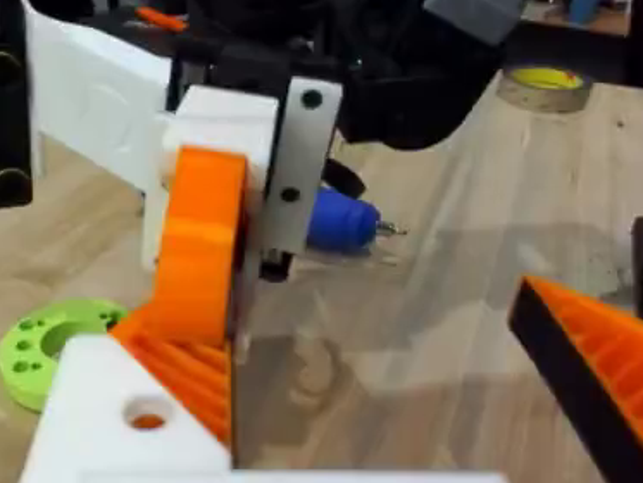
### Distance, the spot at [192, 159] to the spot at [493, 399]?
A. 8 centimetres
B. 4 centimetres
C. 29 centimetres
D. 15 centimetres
C. 29 centimetres

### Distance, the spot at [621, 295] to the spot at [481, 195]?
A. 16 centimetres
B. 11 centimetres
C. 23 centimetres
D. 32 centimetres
A. 16 centimetres

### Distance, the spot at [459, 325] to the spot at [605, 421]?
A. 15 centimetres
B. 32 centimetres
B. 32 centimetres

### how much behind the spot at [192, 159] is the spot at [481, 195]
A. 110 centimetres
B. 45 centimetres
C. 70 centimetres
B. 45 centimetres

